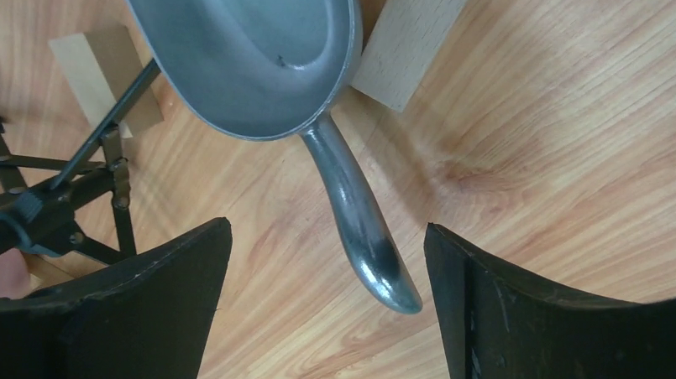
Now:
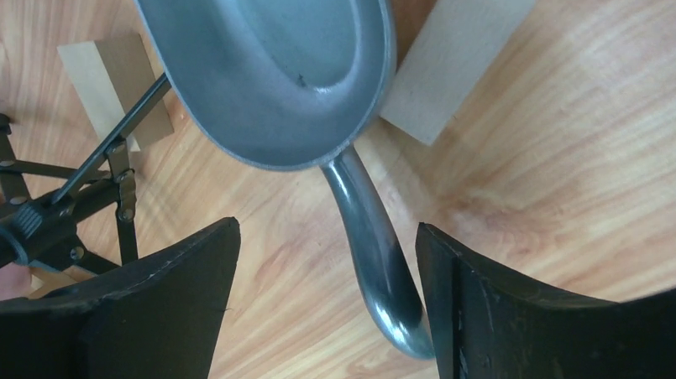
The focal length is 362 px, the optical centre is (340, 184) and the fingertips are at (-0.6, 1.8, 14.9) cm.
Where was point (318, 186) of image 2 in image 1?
[303, 163]
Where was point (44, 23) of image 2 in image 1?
[32, 21]
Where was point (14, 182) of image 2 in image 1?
[11, 175]
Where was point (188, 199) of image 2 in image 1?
[180, 185]
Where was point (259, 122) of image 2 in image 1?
[243, 98]
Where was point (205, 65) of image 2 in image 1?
[190, 48]
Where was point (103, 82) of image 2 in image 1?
[94, 71]
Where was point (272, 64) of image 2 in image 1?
[253, 46]
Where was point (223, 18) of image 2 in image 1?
[205, 5]
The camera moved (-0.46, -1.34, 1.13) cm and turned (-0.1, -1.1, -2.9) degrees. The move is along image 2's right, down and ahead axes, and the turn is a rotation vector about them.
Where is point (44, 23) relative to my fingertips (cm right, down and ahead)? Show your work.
In image 1: (32, 21)
Lens distortion: small
Corrected for the turn = (32, 21) rotated by (0.1, 1.1, 2.9) degrees = (52, 8)
Disparity in y = 8 − 23 = -15 px
Pixels from centre = 8 − 184 = -176 px
Depth = (focal length × move down − pixels from centre × move ahead) ÷ disparity = (362 × (-1.34) − (-176) × 1.13) ÷ (-15) = (-485.08 − (-198.88)) ÷ (-15) = -286.2 ÷ (-15) = 19.1 cm
Right of the camera ≈ -15.9 cm
Down from the camera ≈ -8.7 cm
Offset = (right, down, depth) − fingertips = (-15.9, -8.7, 19.1) − (-0.6, 1.8, 14.9) = (-15.3, -10.5, 4.2) cm
Between the fingers? no
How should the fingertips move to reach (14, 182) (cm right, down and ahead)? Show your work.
In image 1: (11, 175)
Lens distortion: small
Corrected for the turn = (11, 175) rotated by (0.1, 1.1, 2.9) degrees = (24, 158)
Disparity in y = 158 − 182 = -24 px
Pixels from centre = 158 − 184 = -26 px
Depth = (focal length × move down − pixels from centre × move ahead) ÷ disparity = (362 × (-1.34) − (-26) × 1.13) ÷ (-24) = (-485.08 − (-29.38)) ÷ (-24) = -455.7 ÷ (-24) = 19.0 cm
Right of the camera ≈ -17.4 cm
Down from the camera ≈ -0.1 cm
Offset = (right, down, depth) − fingertips = (-17.4, -0.1, 19.0) − (-0.6, 1.8, 14.9) = (-16.8, -1.9, 4.1) cm
Between the fingers? no
